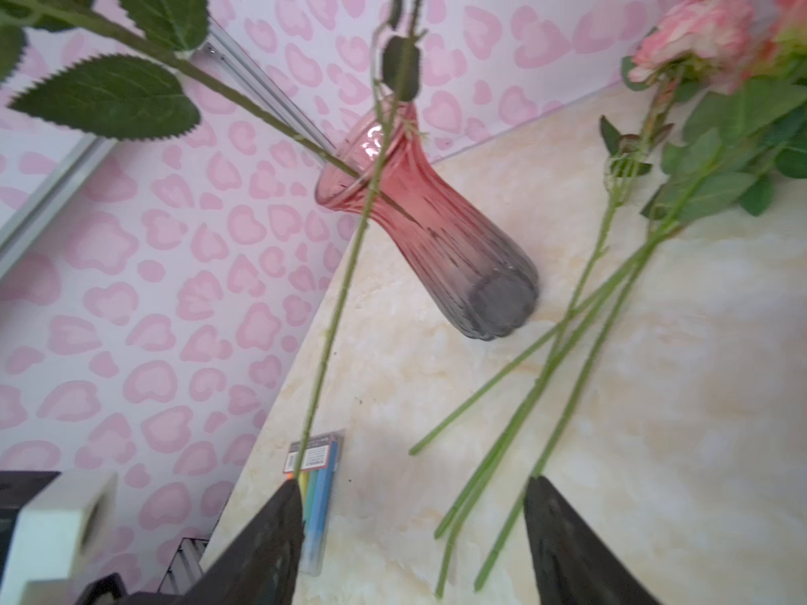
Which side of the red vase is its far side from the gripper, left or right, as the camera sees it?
right

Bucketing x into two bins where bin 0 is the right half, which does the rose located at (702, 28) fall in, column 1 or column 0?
column 0

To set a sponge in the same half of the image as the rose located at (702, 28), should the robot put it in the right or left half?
right

